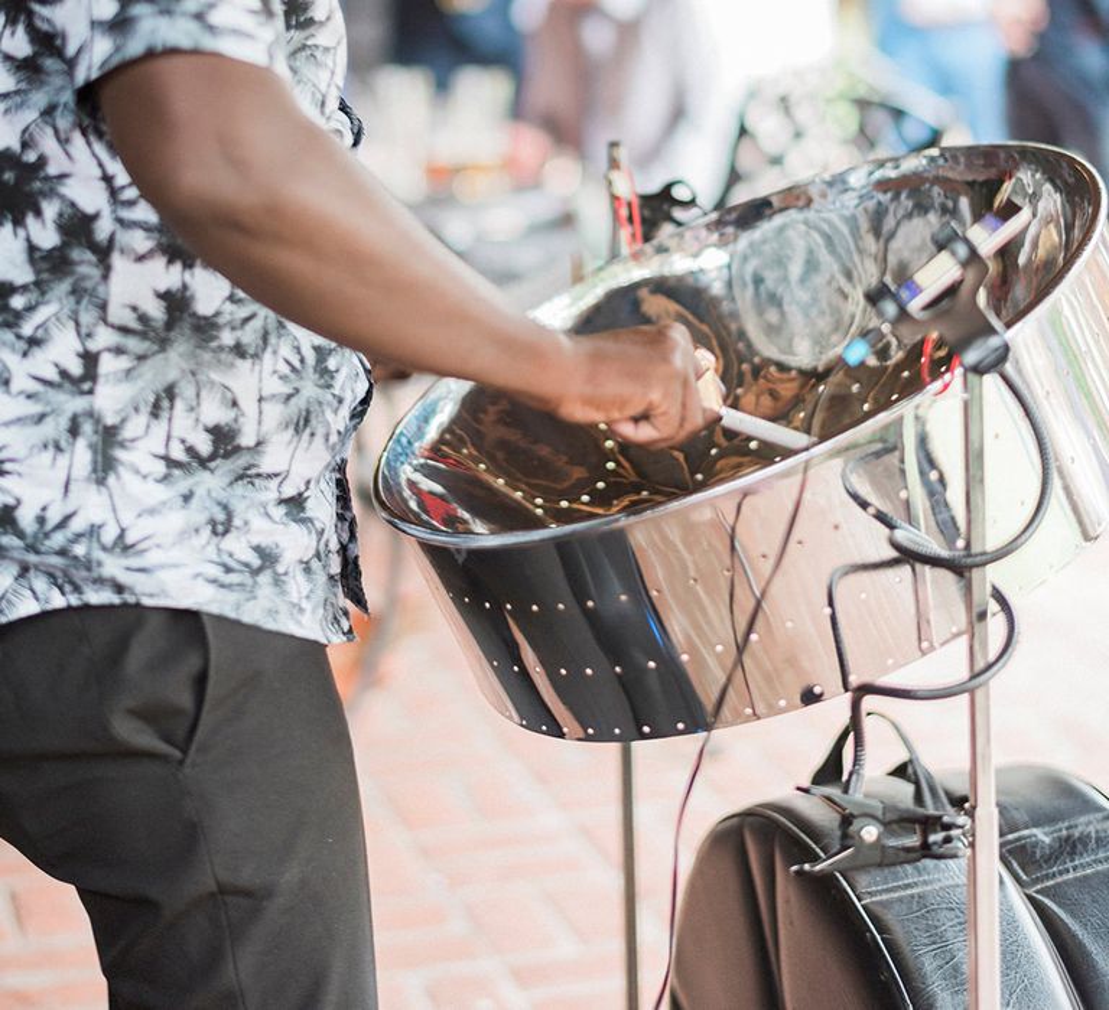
What size is the drum rim at [793, 459] along its longest edge in meters?
Answer: 0.51 metres
What length does the microphone on drum at [945, 282] have in meters?
Answer: 0.15 metres
Looking at the picture, what's the actual width of the cable clip at [885, 833] in meters?
Answer: 0.05 metres
How far is the cable clip at [885, 833] from where the picture was taken in meters?
Answer: 1.77 metres
